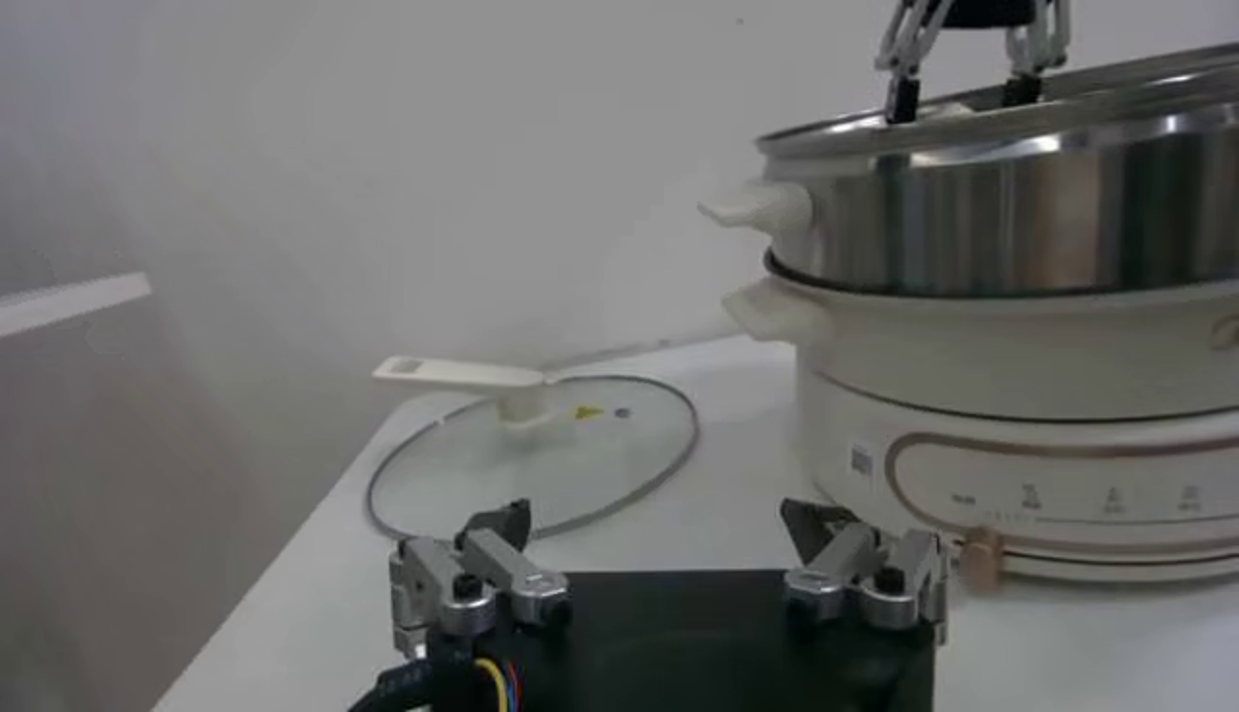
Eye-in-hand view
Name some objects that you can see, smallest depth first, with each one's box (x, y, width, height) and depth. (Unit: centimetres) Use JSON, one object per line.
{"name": "white electric cooker", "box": [701, 46, 538, 536], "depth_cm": 26.4}
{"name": "glass pot lid", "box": [366, 375, 333, 163], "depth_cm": 53.3}

